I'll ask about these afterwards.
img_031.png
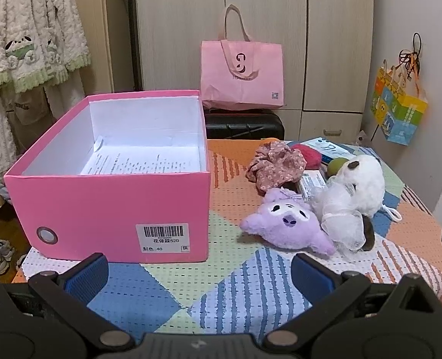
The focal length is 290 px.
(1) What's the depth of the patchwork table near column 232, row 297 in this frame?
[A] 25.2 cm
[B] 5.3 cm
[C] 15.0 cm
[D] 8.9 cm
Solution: [A] 25.2 cm
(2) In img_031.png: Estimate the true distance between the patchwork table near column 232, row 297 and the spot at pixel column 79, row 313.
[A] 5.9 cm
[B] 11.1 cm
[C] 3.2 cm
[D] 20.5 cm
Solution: [D] 20.5 cm
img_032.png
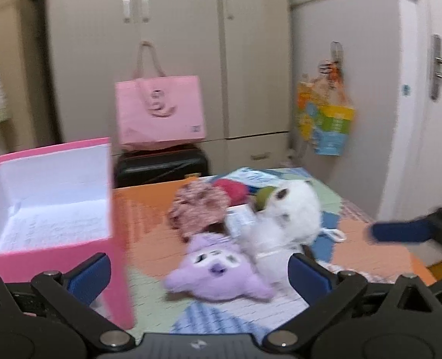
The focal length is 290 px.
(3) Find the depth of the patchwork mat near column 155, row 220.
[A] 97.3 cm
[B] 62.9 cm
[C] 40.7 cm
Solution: [C] 40.7 cm
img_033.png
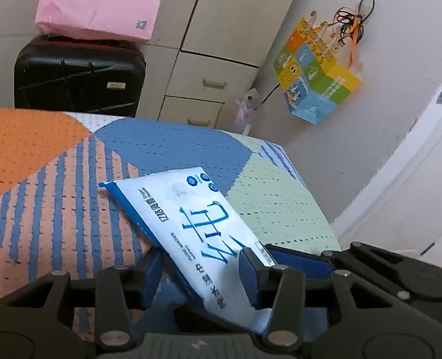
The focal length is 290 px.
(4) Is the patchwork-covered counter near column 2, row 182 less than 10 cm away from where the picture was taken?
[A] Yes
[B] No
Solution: [B] No
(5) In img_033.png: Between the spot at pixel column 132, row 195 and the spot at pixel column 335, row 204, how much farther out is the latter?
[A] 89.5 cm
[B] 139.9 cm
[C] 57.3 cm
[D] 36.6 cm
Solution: [C] 57.3 cm
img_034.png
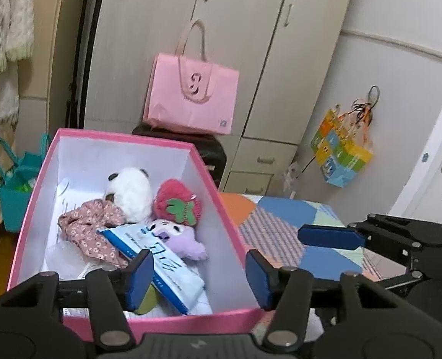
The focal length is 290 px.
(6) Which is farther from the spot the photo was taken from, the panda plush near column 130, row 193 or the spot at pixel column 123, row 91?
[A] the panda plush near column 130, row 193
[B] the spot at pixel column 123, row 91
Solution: [B] the spot at pixel column 123, row 91
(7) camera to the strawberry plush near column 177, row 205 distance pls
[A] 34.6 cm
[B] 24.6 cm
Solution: [A] 34.6 cm
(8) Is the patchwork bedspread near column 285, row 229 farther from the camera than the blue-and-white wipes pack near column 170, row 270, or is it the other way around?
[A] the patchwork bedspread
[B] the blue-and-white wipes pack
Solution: [A] the patchwork bedspread
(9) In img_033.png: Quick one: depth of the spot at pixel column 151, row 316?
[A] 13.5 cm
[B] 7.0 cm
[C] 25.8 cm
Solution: [A] 13.5 cm
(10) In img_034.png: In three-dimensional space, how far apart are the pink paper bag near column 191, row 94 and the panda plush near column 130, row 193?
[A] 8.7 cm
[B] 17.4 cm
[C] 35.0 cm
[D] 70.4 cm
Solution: [D] 70.4 cm
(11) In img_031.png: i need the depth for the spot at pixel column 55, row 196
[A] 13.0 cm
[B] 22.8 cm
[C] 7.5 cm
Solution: [B] 22.8 cm
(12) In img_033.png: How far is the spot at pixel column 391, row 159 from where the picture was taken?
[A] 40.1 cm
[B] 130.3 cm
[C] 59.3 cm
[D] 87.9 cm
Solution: [C] 59.3 cm
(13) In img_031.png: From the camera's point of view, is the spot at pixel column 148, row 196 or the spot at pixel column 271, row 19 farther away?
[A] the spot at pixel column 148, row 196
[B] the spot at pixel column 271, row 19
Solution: [B] the spot at pixel column 271, row 19
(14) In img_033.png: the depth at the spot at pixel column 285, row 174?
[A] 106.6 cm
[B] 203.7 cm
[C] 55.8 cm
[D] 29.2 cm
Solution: [D] 29.2 cm
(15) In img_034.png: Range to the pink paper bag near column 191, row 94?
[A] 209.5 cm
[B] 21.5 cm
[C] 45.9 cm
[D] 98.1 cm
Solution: [D] 98.1 cm
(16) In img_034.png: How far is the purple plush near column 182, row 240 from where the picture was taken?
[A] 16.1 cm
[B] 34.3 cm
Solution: [B] 34.3 cm
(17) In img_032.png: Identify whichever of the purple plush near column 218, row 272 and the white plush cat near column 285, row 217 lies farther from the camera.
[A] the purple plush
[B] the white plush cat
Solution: [B] the white plush cat
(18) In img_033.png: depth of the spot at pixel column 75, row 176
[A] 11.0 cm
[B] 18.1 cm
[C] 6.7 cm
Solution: [B] 18.1 cm
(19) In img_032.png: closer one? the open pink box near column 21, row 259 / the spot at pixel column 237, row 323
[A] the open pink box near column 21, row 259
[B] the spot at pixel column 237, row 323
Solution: [A] the open pink box near column 21, row 259
